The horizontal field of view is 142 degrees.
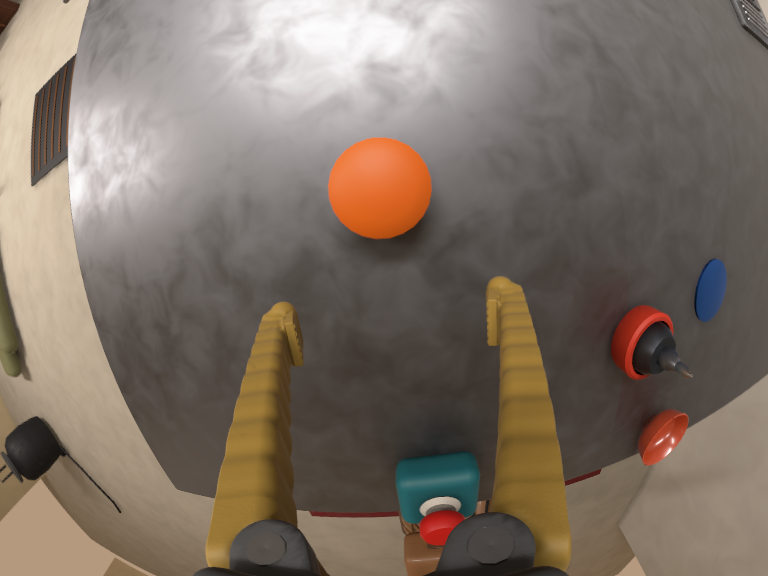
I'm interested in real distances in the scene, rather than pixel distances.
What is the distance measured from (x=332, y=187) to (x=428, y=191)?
0.271 ft

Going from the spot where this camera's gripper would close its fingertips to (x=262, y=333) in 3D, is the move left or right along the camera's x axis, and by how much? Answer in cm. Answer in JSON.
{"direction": "left", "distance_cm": 8.3}

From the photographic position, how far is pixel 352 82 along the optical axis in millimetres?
267

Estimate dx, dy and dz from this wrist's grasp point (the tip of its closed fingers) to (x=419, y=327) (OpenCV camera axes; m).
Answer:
(0.032, 0.023, 0.099)

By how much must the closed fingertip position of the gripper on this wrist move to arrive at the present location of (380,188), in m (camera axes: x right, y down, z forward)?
(-0.009, -0.102, 0.016)

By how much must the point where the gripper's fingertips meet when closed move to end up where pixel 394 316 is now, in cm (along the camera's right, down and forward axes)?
(0.5, 1.0, 9.7)

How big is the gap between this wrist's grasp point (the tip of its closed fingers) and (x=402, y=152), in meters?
0.134

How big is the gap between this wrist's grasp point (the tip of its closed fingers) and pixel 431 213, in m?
0.123

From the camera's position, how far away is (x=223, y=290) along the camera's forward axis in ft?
1.079

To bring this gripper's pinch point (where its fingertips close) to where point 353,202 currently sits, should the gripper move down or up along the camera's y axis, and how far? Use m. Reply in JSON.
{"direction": "up", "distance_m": 0.091}

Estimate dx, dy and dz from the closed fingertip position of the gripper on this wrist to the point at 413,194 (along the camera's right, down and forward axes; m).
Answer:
(0.018, -0.097, 0.016)

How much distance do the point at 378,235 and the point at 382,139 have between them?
3.32 inches

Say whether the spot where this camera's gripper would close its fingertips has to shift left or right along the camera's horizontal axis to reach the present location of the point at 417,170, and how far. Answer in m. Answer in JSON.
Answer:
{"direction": "right", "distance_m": 0.022}

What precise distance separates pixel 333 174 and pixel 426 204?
0.277ft

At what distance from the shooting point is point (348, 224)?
0.265 meters

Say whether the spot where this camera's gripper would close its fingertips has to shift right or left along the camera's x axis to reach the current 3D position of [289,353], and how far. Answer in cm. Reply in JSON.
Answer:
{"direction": "left", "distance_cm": 6.9}

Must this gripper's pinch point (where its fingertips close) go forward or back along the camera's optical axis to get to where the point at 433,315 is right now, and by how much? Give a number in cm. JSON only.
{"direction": "forward", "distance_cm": 9.5}

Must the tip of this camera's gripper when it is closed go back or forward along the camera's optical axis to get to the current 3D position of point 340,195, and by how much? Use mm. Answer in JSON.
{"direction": "forward", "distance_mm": 20}

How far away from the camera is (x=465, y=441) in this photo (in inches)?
14.71

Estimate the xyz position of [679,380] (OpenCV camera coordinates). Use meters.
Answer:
(0.513, 0.161, 0.348)
